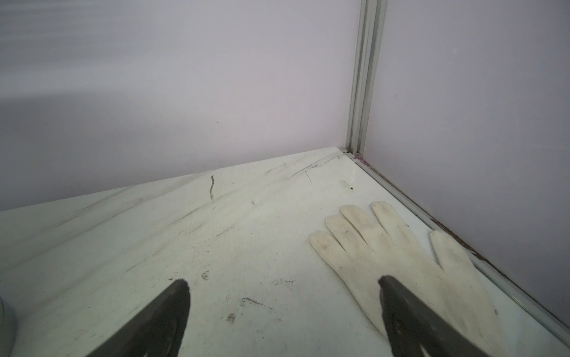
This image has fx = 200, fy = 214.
Which way is the flat white knitted glove @ [385, 247] from the fingertips, left or right, and how far?
Right: 12.3 cm.
What distance along the pointing axis separates the jaws from the flat white knitted glove @ [385, 247]?
10.9 cm.
